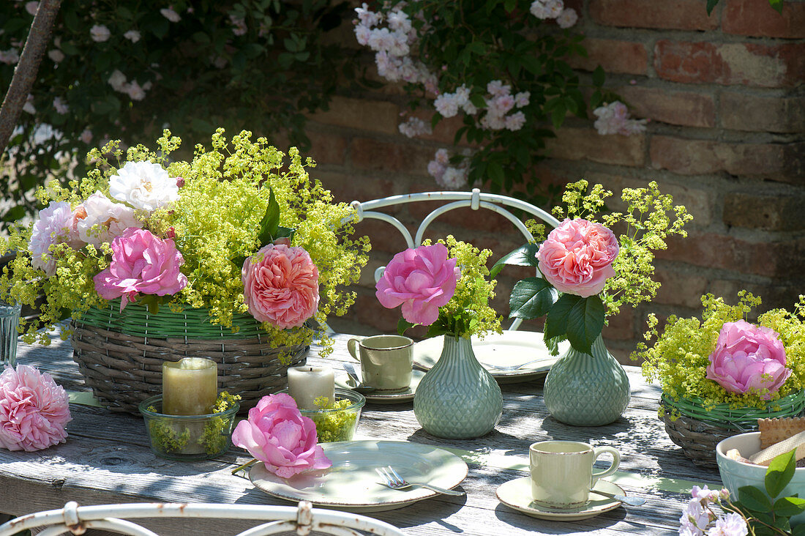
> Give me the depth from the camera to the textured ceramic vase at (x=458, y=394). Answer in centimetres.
161
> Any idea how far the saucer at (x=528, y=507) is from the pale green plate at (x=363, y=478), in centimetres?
19
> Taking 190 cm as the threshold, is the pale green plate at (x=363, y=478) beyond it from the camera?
no
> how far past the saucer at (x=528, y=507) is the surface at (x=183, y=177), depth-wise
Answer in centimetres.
26
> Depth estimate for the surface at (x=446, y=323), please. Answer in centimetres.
162
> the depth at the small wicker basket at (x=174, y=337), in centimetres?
163
